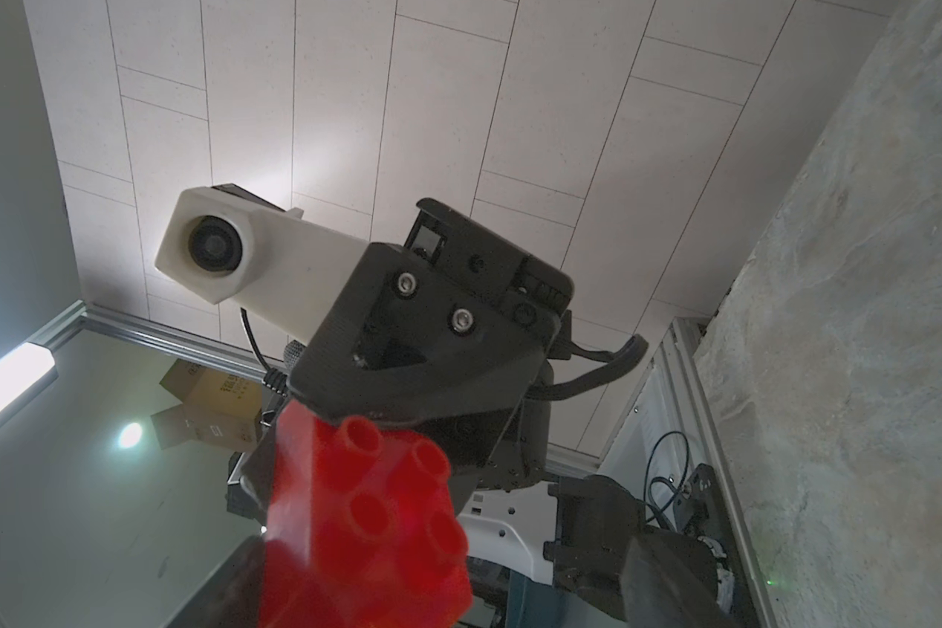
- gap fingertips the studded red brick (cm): 2
